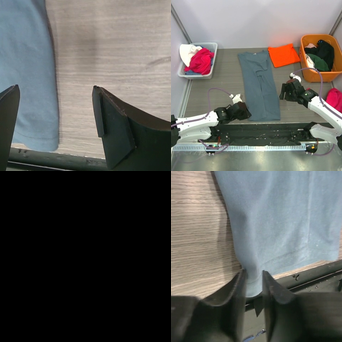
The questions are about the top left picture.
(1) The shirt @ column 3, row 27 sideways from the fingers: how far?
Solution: 2.9 inches to the left
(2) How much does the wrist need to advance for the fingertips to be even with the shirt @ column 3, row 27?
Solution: 4.6 inches
